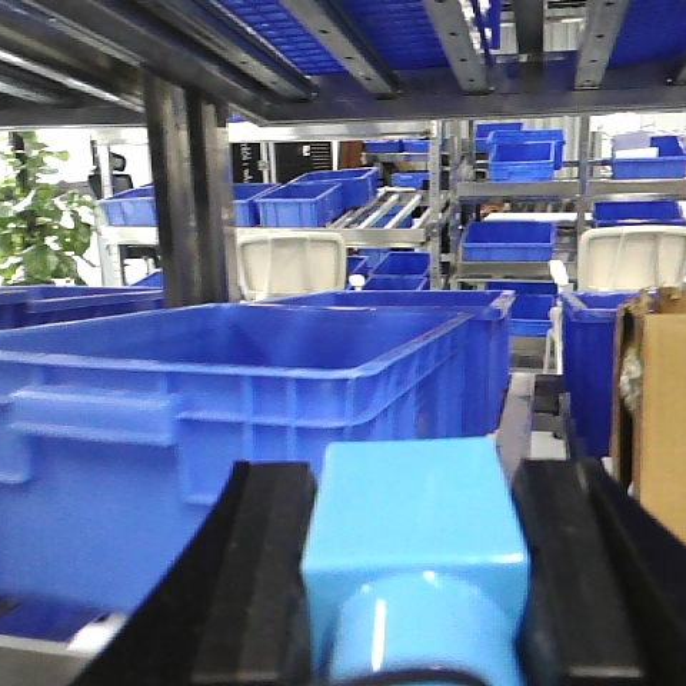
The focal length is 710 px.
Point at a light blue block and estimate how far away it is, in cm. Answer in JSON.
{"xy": [416, 565], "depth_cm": 8.7}
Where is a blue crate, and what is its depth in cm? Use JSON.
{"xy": [105, 428], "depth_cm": 42.0}
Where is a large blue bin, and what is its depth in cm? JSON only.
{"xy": [479, 396], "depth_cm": 88.3}
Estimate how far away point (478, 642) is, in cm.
8.1
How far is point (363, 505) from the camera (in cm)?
9.7
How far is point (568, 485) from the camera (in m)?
0.104
